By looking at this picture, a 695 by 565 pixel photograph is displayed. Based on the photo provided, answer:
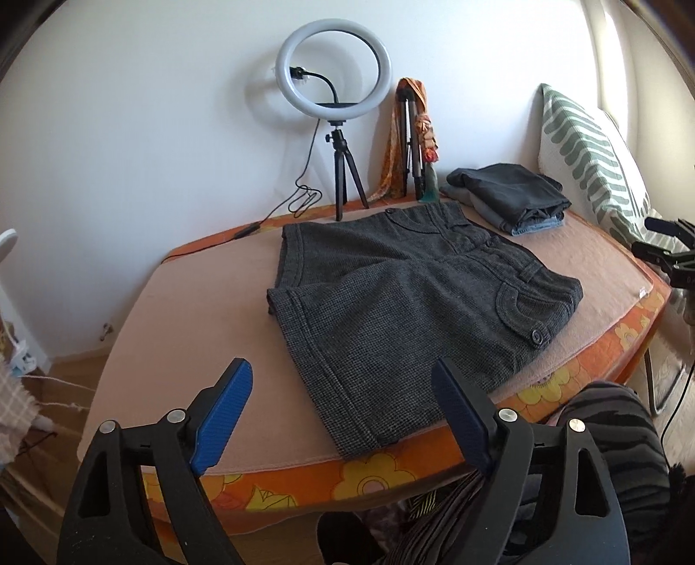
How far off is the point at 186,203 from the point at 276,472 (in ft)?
2.203

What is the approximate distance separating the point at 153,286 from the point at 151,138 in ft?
1.253

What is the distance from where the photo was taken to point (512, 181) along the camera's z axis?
0.539 metres

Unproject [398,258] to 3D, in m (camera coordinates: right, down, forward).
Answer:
(0.086, -0.045, 0.399)

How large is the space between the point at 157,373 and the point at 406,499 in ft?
1.168

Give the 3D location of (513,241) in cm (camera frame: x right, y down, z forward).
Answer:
(34.1, -9.2, 44.8)

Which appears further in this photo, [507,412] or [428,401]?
[428,401]

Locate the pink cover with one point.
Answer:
(191, 313)

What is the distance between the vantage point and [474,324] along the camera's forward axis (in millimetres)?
273

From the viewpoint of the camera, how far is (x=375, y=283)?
1.127ft

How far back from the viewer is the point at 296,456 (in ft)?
0.684

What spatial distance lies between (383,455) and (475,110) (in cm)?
84.6

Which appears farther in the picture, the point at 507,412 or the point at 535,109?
the point at 535,109

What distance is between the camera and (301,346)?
0.291m

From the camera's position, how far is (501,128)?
620 mm

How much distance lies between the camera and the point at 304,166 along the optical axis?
24.60 inches

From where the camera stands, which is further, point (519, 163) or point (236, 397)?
point (519, 163)

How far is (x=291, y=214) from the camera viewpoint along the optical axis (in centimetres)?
68.0

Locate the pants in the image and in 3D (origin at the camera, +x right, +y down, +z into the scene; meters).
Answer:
(404, 304), at (0.075, 0.020, 0.315)
